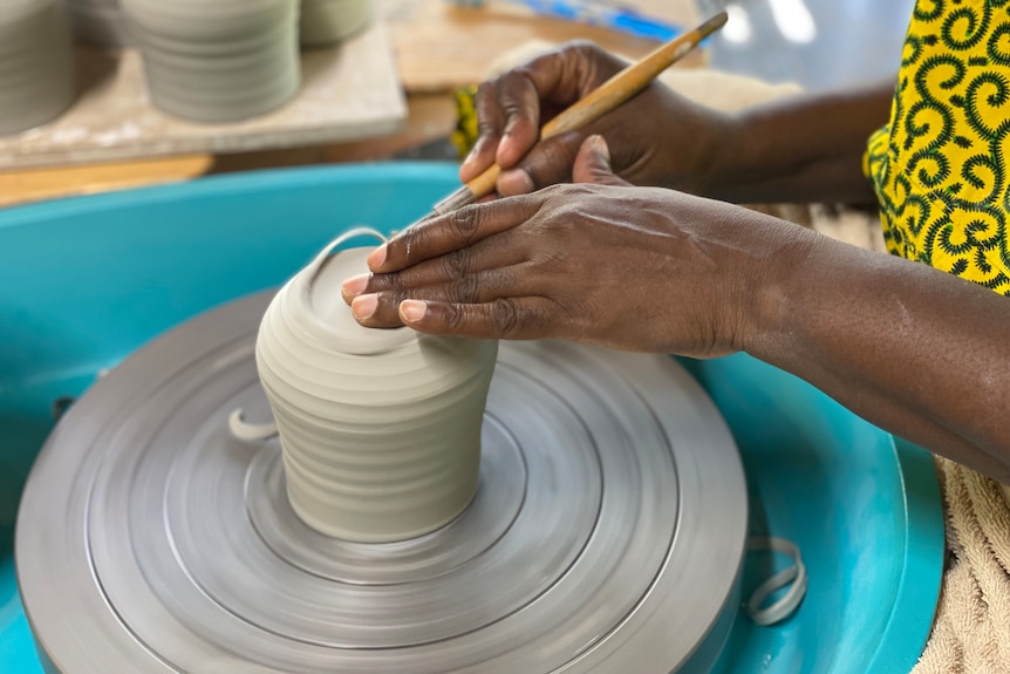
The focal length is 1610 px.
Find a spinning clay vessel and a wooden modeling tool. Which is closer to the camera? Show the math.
Spinning clay vessel: at (370, 410), depth: about 59.7 cm
Wooden modeling tool: at (592, 106), depth: about 67.8 cm
Compare the depths: 59.7 < 67.8
Closer: spinning clay vessel
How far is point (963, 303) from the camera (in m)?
0.57
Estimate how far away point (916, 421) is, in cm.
57.9
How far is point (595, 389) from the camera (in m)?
0.72
